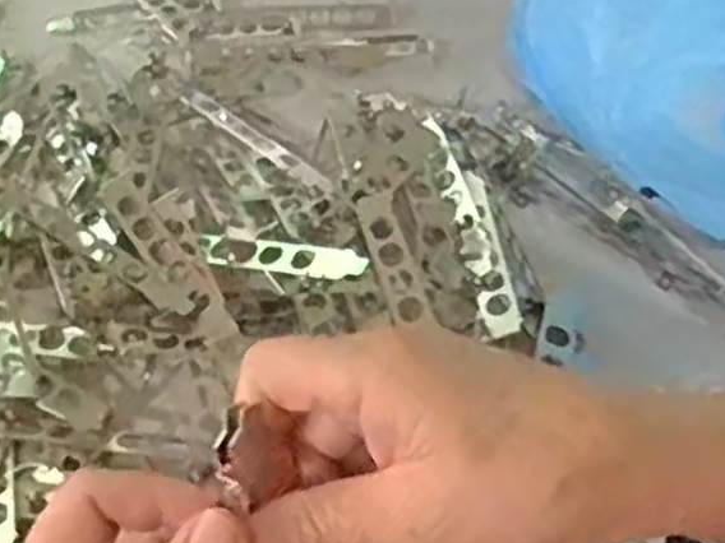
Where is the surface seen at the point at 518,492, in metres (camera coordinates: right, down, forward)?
(0.044, 0.062, 0.273)

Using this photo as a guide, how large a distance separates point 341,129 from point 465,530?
0.341 m

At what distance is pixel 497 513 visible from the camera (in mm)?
275

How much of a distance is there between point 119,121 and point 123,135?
0.039ft

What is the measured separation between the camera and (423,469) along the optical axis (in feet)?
0.929

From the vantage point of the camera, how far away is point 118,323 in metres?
0.462

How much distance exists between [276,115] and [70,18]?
0.172 meters

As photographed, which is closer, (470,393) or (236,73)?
(470,393)

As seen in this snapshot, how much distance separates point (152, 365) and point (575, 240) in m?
0.245

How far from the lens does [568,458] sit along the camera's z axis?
271mm

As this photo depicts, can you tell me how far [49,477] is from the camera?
398 mm

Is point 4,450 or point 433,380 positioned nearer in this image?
point 433,380

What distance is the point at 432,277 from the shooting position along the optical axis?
0.492 metres

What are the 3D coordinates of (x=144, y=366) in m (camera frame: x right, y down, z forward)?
(-0.105, 0.046, 0.454)

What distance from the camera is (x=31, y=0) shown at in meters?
0.661

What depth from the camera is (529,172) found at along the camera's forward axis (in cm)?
55.7

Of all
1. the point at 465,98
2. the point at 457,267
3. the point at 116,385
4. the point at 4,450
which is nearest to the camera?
the point at 4,450

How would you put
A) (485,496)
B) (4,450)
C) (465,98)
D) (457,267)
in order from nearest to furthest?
(485,496)
(4,450)
(457,267)
(465,98)

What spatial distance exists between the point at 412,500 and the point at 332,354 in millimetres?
50

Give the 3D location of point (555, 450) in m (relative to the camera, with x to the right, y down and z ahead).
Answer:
(0.053, 0.050, 0.271)

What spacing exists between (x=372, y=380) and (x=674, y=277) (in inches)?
11.36

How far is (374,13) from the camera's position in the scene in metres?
0.663
